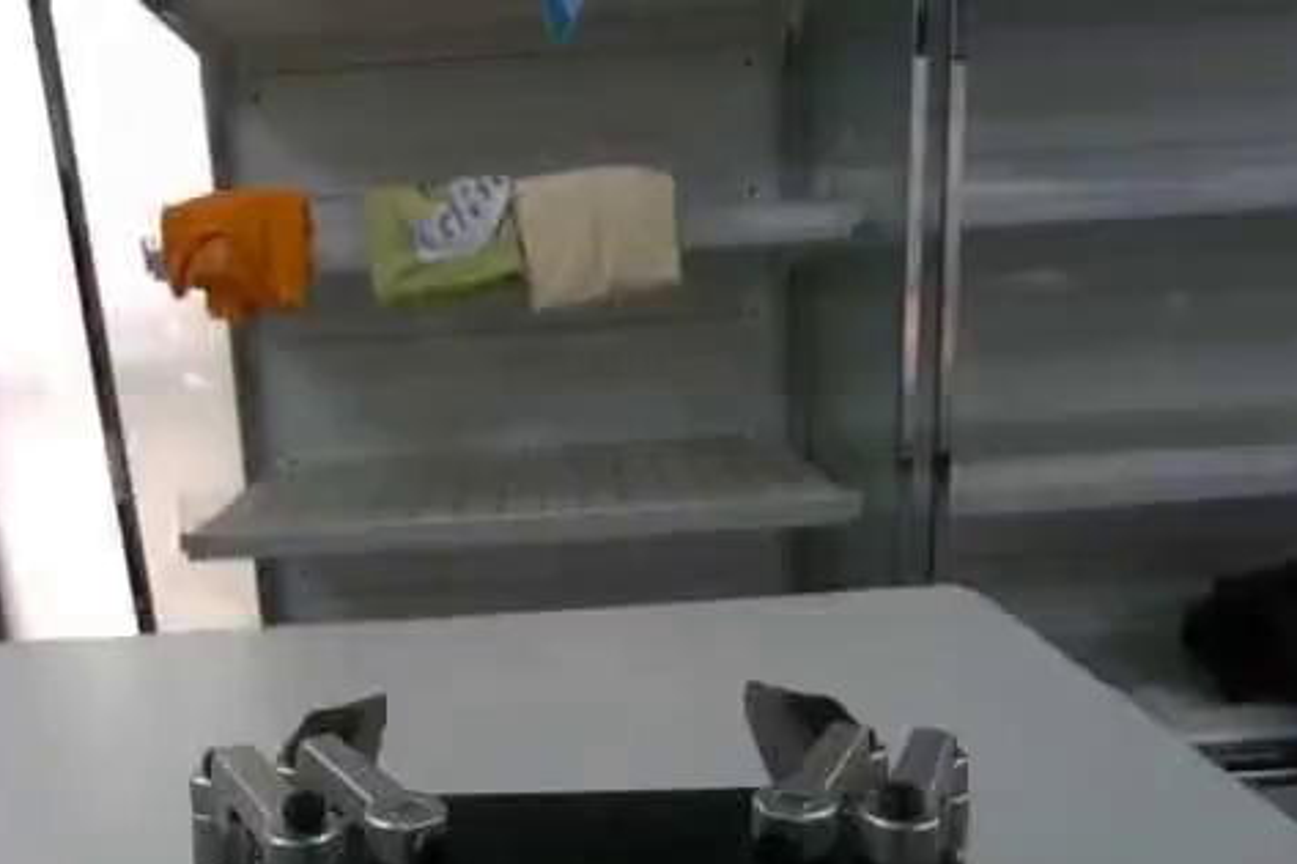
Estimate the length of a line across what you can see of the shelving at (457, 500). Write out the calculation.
Actual size ≈ 86.0 cm
Edge pixels: (221, 513), (826, 480)
Size in the image = √((826 - 221)² + (513 - 480)²) = 606 px
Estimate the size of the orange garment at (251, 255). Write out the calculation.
Actual size ≈ 18.1 cm
Edge pixels: (165, 255), (311, 255)
Size in the image = 311 - 165 = 146 px
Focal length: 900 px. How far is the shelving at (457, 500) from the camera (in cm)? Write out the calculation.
Distance = focal length × actual size / size in the image = 900 × 86.0 / 606 = 127.7 cm
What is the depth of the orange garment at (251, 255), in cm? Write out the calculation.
Distance = focal length × actual size / size in the image = 900 × 18.1 / 146 = 111.6 cm
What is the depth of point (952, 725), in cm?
45.3
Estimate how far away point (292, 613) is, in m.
1.559
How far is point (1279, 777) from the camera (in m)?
1.149
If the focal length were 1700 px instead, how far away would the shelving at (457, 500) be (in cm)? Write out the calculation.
Distance = focal length × actual size / size in the image = 1700 × 86.0 / 606 = 241.3 cm
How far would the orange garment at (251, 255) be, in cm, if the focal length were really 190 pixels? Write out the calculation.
Distance = focal length × actual size / size in the image = 190 × 18.1 / 146 = 23.6 cm
